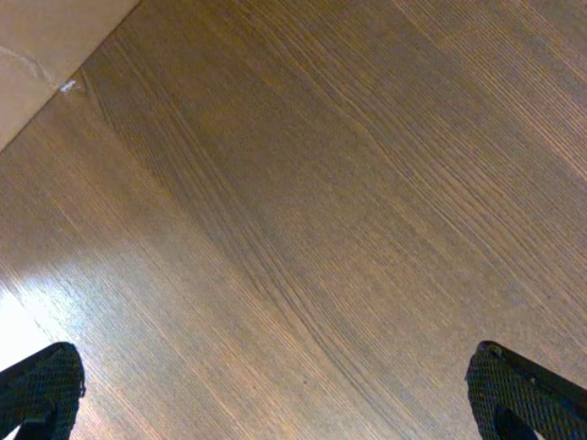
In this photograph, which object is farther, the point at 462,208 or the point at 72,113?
the point at 72,113

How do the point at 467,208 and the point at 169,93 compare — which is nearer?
the point at 467,208

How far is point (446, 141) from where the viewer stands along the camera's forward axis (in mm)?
361

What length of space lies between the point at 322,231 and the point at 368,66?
6.29 inches

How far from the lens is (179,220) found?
389mm

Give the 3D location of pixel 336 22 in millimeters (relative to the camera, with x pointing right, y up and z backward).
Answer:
(41, 187, -377)

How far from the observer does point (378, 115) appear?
36.9cm

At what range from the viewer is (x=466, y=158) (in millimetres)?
358

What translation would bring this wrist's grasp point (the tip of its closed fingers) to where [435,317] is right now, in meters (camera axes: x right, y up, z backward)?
(0.131, -0.053, -0.261)

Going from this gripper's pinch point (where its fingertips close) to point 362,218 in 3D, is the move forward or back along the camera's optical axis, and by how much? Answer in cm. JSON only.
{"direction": "forward", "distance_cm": 27.2}

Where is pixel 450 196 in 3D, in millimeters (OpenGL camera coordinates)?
(140, 21, -359)

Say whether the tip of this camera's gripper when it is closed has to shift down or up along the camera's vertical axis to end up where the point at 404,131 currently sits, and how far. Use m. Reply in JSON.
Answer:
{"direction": "up", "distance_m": 0.115}

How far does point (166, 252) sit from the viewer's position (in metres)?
0.389

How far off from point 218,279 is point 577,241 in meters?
0.321

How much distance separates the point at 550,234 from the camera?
348mm

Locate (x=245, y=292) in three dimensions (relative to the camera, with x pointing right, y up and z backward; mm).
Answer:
(-46, -69, -378)

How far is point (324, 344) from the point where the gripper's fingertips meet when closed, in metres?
0.286

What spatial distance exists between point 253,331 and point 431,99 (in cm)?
27.0

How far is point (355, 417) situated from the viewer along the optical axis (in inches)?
14.24

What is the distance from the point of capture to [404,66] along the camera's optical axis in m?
0.368

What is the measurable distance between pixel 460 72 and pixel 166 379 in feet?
1.313

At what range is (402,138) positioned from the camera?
0.366m

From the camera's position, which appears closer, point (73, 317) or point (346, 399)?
point (346, 399)

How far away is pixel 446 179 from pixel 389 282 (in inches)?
4.19

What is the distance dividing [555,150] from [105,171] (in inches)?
16.68
